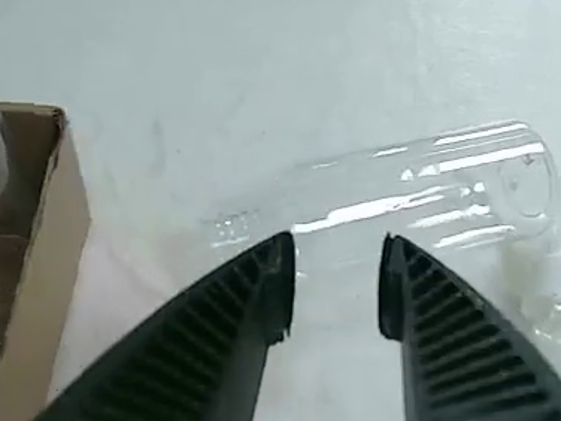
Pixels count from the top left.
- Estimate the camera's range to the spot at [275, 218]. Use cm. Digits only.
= 23.7
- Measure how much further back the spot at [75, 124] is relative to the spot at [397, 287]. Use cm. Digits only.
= 13.3
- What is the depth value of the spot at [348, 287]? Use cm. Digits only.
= 22.3
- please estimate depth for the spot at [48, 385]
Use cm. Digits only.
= 19.7
